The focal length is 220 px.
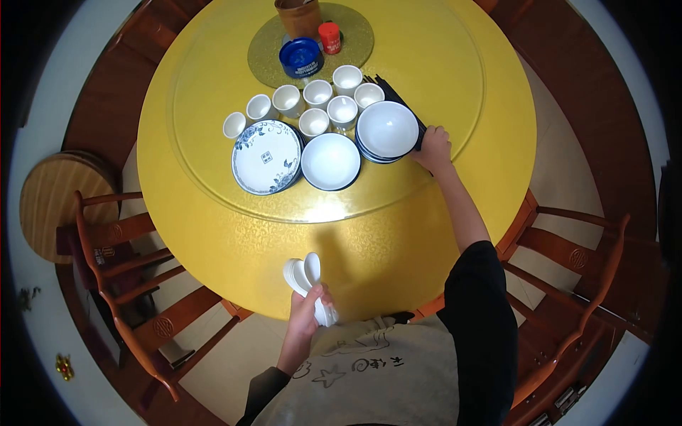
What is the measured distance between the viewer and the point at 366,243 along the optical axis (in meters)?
0.531

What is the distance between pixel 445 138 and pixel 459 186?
0.128 meters

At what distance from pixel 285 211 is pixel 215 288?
1.159ft

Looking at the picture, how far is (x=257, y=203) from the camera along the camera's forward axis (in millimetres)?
534

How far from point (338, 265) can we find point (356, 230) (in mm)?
98

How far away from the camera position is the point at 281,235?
541mm

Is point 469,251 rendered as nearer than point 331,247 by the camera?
Yes

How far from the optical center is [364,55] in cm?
46.7

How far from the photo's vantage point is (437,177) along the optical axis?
0.380 m

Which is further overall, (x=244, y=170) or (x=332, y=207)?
(x=332, y=207)

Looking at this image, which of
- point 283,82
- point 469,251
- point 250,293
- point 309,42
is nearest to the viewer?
point 469,251

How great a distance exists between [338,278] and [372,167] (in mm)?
285

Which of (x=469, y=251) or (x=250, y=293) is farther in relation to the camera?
(x=250, y=293)

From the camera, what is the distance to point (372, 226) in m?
0.528

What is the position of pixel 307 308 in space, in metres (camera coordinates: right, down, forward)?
(-0.058, 0.156, 0.339)

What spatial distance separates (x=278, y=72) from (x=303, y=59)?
3.08 inches

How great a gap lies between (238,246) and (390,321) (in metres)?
0.449

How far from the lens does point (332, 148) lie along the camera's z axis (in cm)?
40.7

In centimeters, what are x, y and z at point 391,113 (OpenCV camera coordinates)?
(9.0, -18.6, 36.6)

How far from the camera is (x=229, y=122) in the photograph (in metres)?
0.444

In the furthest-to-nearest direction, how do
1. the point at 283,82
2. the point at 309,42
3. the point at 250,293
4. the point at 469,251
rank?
the point at 250,293, the point at 283,82, the point at 309,42, the point at 469,251

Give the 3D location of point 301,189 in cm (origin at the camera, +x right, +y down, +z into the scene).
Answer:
(-9.7, -6.1, 51.6)

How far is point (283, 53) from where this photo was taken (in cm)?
42.6
